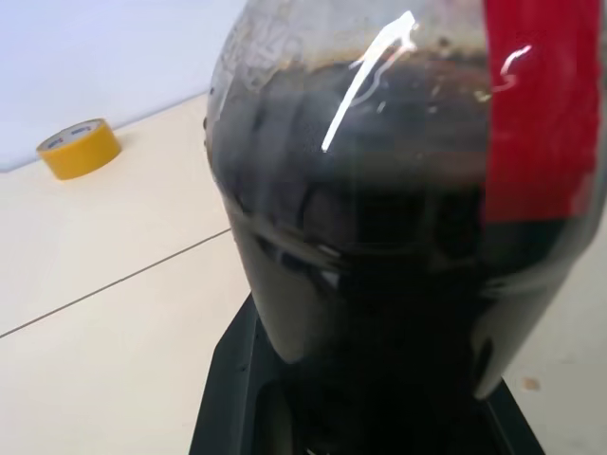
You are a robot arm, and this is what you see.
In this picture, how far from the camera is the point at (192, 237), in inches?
10.5in.
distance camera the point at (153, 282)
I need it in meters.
0.237m.
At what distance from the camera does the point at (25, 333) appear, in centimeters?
22.8cm.
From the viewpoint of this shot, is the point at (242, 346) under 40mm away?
Nope.
